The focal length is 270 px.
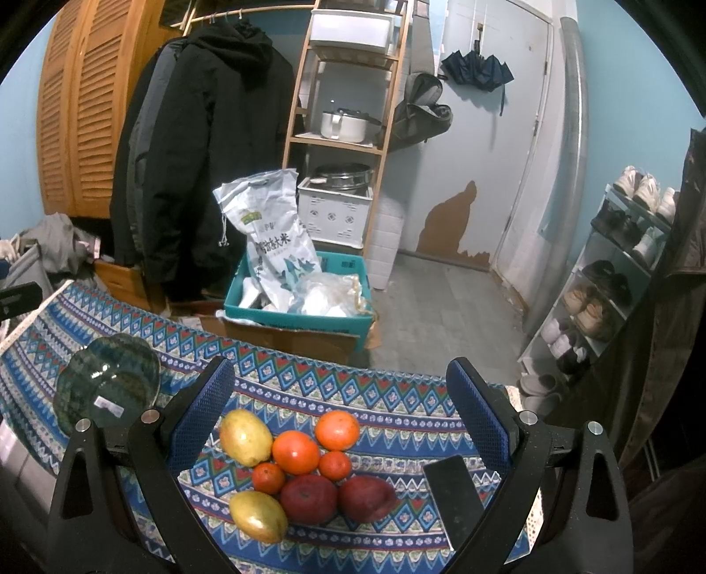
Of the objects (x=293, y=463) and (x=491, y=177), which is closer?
(x=293, y=463)

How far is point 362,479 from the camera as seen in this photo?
0.279 m

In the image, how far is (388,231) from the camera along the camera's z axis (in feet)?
3.913

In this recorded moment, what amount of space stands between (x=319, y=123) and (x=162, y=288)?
92.3cm

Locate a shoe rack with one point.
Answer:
[618, 274]

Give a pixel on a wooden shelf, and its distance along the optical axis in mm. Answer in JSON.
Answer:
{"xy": [338, 144], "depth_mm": 728}

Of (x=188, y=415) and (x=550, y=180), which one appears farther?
(x=550, y=180)

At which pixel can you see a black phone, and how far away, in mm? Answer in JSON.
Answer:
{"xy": [452, 495], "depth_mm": 292}

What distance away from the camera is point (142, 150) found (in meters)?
0.509

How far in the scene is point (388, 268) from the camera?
130.5 cm

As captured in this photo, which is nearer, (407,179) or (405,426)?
(405,426)

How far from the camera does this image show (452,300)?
1.420m

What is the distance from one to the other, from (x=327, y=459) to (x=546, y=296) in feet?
4.485

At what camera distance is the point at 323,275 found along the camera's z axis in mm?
644

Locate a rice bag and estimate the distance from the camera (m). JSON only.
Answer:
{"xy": [274, 247], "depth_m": 0.660}

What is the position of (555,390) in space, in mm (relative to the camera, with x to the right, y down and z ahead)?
(891, 434, 808)

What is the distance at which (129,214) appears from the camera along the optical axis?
1.967 ft

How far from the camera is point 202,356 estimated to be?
42.1 cm

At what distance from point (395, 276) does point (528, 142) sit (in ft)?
4.114

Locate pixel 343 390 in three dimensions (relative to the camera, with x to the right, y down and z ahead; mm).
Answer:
(4, 175, 435)

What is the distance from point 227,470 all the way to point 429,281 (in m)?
1.447
